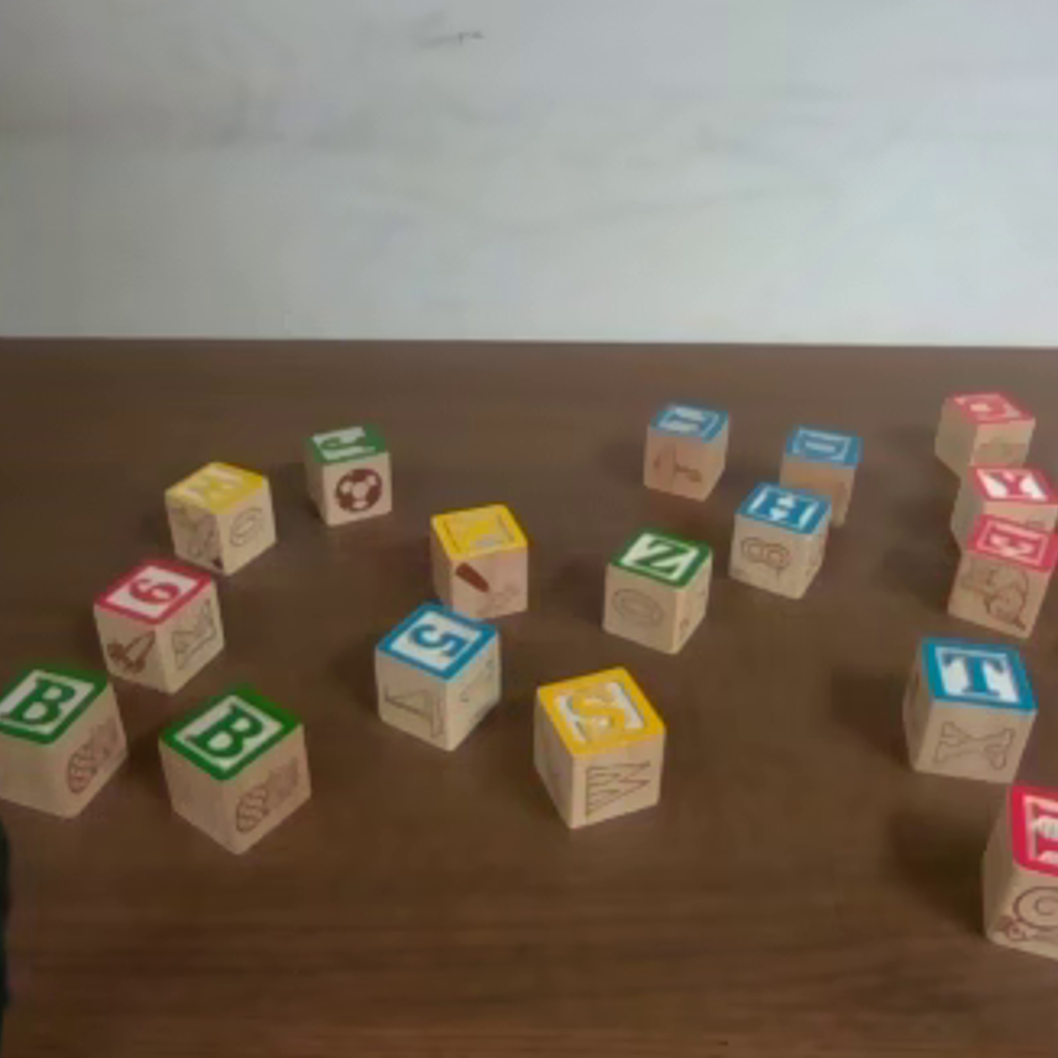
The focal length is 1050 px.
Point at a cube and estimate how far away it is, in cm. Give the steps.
Pixel: (237, 768)
Edge pixels: (180, 810), (294, 719)
Span in pixels = √((294 - 180)² + (810 - 719)²) = 146 px
True span ≈ 4.2 cm
Distance from the camera = focal length × true span / span in pixels = 1050 × 4.2 / 146 = 30.2 cm
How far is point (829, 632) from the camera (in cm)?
38.8
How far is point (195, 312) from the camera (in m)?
0.615
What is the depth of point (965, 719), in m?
0.313
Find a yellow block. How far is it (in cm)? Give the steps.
Pixel: (603, 716)
Edge pixels: (553, 724), (644, 701)
Span in pixels = √((644 - 553)² + (724 - 701)²) = 94 px
True span ≈ 2.8 cm
Distance from the camera = focal length × true span / span in pixels = 1050 × 2.8 / 94 = 31.3 cm
